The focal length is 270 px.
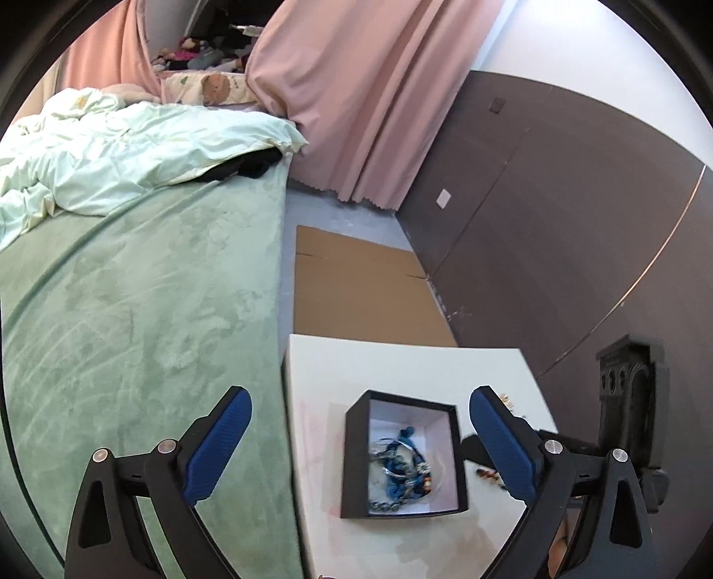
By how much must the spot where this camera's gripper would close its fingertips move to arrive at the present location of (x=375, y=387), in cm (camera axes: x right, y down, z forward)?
(2.1, 5.5, 17.9)

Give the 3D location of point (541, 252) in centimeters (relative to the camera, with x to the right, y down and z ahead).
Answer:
(61.9, -19.2, 76.4)

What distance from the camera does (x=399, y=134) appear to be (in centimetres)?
130.2

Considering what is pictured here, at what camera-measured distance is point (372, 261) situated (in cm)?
130.6

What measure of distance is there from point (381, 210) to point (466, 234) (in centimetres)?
79.9

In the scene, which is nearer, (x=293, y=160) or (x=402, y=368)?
(x=402, y=368)

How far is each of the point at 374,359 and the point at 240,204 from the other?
39.0cm

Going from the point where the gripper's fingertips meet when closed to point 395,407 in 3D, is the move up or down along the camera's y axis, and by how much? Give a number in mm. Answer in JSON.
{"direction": "down", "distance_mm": 61}

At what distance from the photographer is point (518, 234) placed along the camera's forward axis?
86.4 cm

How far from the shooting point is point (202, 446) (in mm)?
67

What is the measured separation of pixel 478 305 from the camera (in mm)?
1031

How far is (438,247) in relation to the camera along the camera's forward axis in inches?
51.77

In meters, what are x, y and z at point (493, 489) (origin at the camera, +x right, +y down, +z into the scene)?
(0.168, 0.224, 0.256)

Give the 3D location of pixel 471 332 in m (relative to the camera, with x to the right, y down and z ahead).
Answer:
(0.458, 0.095, 1.042)

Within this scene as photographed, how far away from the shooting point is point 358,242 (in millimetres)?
1378

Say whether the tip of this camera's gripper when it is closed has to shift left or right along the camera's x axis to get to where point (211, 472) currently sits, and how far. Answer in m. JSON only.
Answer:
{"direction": "left", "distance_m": 0.047}

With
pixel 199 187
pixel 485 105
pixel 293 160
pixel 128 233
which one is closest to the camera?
pixel 128 233

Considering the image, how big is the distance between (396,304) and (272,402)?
0.928m

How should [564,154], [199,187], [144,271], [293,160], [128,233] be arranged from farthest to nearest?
[293,160], [564,154], [199,187], [128,233], [144,271]

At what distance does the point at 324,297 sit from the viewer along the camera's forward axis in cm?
102.2

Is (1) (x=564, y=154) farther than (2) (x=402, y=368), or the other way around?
(1) (x=564, y=154)

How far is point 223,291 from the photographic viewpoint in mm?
319

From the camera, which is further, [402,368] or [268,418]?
[402,368]

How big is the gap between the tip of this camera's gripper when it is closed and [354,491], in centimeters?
12.5

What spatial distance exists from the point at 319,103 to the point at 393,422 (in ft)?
4.865

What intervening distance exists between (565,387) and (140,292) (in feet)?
3.233

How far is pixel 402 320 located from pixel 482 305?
329mm
